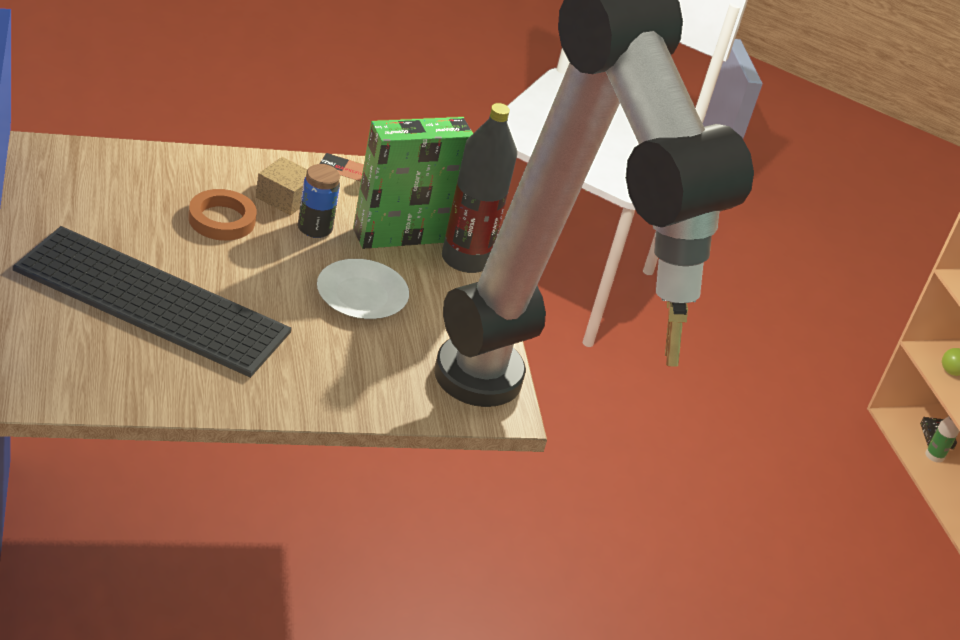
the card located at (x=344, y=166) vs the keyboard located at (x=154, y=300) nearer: the keyboard
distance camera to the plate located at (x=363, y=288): 8.8 feet
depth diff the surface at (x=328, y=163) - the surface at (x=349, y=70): -6.1 feet
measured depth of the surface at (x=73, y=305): 8.3 feet
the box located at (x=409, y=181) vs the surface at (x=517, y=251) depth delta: 1.2 feet
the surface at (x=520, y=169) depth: 15.0 feet
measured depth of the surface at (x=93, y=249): 8.6 feet
